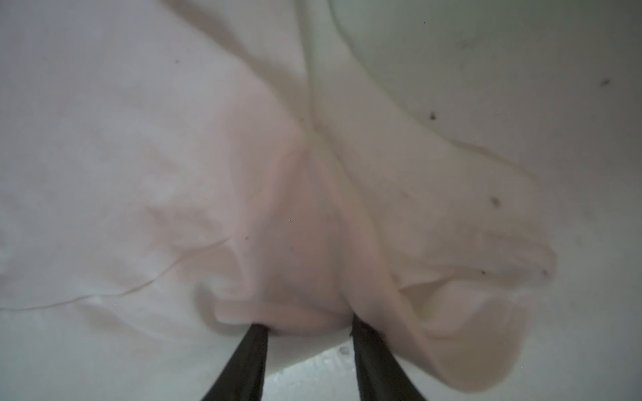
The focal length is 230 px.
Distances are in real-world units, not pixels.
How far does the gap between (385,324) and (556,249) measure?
68mm

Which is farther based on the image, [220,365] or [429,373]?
[220,365]

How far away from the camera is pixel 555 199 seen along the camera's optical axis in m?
0.08

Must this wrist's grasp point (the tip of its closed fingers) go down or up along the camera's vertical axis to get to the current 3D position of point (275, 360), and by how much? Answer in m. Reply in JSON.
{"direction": "down", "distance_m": 0.021}

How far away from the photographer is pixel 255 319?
103 mm

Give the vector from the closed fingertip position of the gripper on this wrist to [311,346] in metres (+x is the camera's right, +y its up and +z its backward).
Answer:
(0.002, -0.013, -0.009)

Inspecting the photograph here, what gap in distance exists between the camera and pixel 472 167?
85 mm

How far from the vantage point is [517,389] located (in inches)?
3.54

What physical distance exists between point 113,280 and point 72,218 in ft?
0.11

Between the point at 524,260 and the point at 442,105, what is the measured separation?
62mm

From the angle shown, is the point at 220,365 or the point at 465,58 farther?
the point at 220,365

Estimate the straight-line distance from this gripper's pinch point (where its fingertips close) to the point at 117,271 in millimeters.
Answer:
88

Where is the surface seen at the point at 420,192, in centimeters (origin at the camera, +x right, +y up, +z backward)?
(4.3, 0.2, -8.8)

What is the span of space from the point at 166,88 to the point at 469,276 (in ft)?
0.46

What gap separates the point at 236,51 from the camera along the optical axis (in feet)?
0.28

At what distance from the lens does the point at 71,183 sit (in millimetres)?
103

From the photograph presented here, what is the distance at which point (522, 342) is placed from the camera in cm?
8.8

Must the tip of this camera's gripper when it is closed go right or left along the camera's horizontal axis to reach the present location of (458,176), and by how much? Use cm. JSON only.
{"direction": "right", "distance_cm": 5.8}

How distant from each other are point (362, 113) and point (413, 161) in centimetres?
2.7

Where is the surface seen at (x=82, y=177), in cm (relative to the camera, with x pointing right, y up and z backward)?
(-10.3, 0.9, -10.2)

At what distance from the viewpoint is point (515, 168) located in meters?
0.08

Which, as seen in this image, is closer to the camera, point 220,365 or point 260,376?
point 260,376

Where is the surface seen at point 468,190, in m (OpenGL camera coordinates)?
(0.060, 0.003, -0.086)

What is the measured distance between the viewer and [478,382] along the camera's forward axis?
3.57 inches

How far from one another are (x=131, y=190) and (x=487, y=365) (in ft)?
0.53
